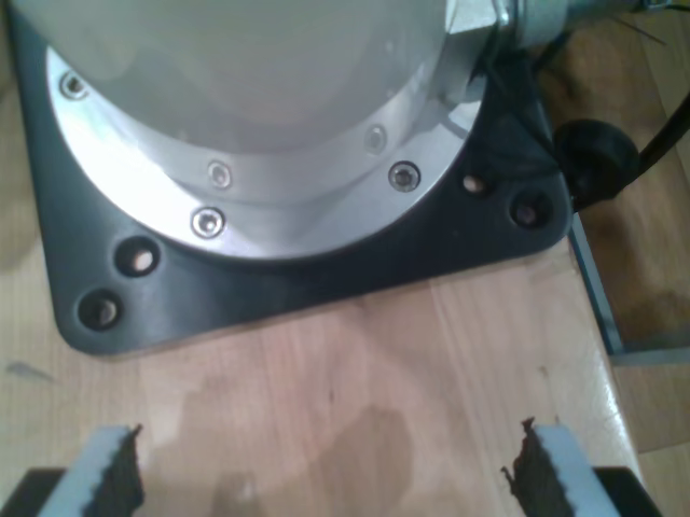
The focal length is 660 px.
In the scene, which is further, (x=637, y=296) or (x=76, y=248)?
(x=637, y=296)

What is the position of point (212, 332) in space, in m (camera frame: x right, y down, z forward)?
(-0.038, 0.020, 0.187)

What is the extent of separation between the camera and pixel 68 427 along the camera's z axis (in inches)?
7.19

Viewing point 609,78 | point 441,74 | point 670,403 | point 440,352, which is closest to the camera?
point 441,74

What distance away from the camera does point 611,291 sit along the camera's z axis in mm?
978

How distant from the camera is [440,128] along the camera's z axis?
0.183 metres

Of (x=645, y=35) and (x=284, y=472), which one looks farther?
(x=645, y=35)

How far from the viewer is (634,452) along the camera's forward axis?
7.23 inches

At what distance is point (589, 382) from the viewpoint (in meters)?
0.188

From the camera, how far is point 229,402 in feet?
0.605

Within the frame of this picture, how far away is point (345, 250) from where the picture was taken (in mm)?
184

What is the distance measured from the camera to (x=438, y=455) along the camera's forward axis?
0.603 ft

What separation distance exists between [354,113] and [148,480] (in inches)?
4.48

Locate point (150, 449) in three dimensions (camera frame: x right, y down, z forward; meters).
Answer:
(-0.054, 0.051, 0.182)

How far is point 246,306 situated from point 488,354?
0.071 m

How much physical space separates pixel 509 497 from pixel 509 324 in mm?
47

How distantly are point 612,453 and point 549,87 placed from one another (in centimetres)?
94.4

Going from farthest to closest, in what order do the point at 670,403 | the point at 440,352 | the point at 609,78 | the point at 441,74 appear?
1. the point at 609,78
2. the point at 670,403
3. the point at 440,352
4. the point at 441,74

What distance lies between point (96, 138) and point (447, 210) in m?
0.100

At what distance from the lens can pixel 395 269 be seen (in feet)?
0.616

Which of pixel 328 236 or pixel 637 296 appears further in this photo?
pixel 637 296

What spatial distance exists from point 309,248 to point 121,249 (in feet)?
0.180

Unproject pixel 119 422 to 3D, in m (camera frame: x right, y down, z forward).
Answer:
(-0.063, 0.044, 0.182)
